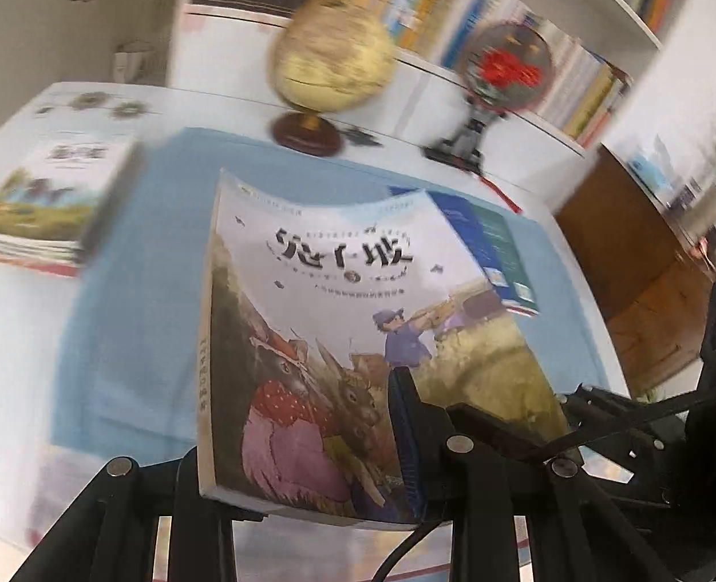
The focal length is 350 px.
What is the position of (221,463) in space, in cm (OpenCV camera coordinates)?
(-2.9, 3.7, 6.5)

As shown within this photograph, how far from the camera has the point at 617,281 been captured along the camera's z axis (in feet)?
2.101

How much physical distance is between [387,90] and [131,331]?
0.607 meters

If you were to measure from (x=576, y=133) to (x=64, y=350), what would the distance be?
104.7 centimetres

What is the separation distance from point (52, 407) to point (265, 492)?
0.275m

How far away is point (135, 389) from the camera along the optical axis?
0.803 ft

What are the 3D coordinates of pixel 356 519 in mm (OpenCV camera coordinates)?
(0, 60, 79)

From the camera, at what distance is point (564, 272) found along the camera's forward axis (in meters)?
0.620

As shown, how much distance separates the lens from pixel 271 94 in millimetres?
598

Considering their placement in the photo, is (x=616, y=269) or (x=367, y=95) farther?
(x=616, y=269)

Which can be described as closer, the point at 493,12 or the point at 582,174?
the point at 493,12

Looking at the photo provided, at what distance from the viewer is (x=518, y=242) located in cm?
60.1

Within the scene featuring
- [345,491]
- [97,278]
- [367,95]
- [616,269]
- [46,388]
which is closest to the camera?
[345,491]

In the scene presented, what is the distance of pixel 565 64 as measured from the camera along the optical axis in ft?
1.845

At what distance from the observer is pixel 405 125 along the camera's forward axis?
0.673 m

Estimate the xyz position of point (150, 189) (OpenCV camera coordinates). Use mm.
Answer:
(-259, -128, 374)

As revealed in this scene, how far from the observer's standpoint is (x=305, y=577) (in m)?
0.202

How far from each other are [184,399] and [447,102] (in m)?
0.683

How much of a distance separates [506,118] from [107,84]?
2.768 ft

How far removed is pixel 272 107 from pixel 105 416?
1.982ft

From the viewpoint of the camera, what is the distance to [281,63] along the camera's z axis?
41.3cm

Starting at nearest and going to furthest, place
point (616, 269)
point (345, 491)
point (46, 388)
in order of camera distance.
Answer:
point (345, 491) → point (46, 388) → point (616, 269)

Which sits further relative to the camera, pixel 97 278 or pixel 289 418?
pixel 97 278
